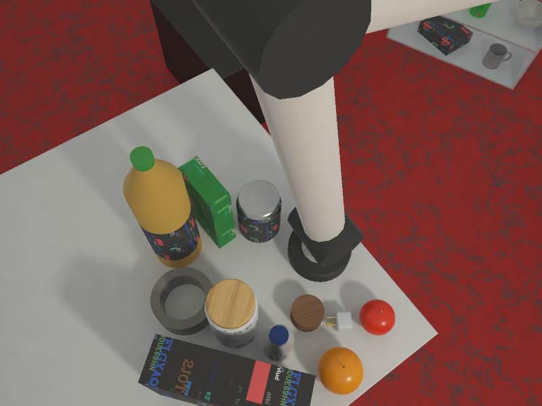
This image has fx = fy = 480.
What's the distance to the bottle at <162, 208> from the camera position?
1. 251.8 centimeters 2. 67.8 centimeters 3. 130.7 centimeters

2

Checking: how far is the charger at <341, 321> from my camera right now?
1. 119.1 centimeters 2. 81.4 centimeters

2

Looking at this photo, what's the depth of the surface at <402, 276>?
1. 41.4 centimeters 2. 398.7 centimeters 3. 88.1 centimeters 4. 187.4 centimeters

4

